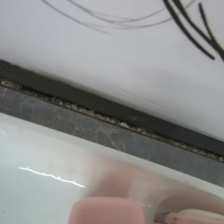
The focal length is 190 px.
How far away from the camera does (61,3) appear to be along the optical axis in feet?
0.64

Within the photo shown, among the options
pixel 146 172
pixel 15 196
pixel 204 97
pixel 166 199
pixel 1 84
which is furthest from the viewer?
pixel 1 84

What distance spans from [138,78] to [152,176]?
0.12 meters

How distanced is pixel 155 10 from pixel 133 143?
0.441 feet

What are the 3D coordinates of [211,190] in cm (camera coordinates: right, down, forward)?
(8.5, 6.3, 14.5)

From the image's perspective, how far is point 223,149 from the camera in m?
0.26

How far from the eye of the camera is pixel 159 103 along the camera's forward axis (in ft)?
0.83

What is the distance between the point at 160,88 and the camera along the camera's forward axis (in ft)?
0.76

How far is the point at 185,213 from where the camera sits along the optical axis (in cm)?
13.8

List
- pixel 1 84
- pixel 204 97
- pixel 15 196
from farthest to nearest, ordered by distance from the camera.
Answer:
pixel 1 84 > pixel 204 97 > pixel 15 196

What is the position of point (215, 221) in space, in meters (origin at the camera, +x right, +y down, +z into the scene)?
(0.076, 0.075, 0.122)

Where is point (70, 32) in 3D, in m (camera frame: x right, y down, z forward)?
(-0.041, -0.076, 0.217)

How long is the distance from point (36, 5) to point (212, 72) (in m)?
0.18

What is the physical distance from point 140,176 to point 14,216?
0.408 ft

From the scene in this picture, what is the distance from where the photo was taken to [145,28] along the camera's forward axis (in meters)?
0.18

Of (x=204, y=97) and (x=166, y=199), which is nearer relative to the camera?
(x=166, y=199)

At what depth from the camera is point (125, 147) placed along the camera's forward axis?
230 millimetres

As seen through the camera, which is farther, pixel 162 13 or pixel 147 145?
pixel 147 145

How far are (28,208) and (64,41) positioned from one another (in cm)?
16.5

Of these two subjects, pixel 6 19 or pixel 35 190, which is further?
pixel 6 19

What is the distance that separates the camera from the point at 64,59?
248 millimetres

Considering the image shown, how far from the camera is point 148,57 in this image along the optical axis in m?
0.20

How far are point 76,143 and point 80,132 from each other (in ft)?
0.26
